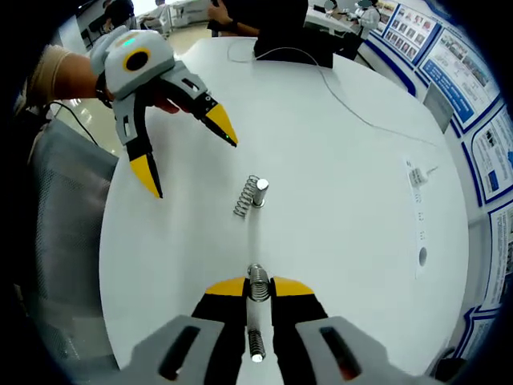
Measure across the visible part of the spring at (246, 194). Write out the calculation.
True size ~ 5.5 cm
Edge pixels: (238, 215), (255, 176)
Size in the image = sqrt((255 - 238)**2 + (215 - 176)**2) = 43 px
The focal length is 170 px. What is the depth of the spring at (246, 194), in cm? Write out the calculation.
Depth = focal length * true size / size in the image = 170 * 5.5 / 43 = 21.7 cm
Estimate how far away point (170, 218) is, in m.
0.19
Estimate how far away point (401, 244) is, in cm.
21.5
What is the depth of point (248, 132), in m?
0.24
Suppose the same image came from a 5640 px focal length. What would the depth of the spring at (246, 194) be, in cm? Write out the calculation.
Depth = focal length * true size / size in the image = 5640 * 5.5 / 43 = 721.4 cm
